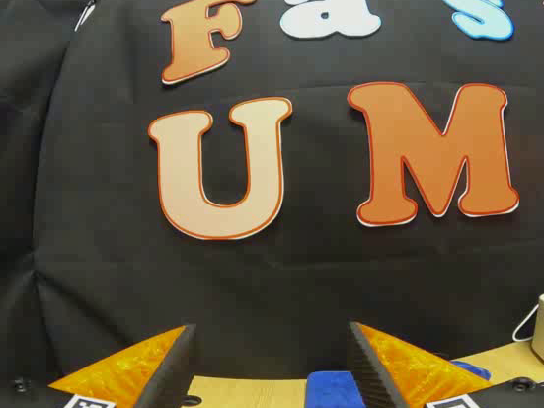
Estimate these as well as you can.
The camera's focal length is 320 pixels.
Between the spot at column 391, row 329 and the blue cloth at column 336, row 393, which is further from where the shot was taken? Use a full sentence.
Looking at the blue cloth at column 336, row 393 and the spot at column 391, row 329, the one further back is the spot at column 391, row 329.
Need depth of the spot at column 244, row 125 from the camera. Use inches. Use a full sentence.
In this image, the depth of the spot at column 244, row 125 is roughly 25 in.
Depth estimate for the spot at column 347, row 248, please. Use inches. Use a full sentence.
The range from the camera to the spot at column 347, row 248 is 23 in.
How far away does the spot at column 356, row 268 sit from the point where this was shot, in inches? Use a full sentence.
The spot at column 356, row 268 is at a depth of 23 in.
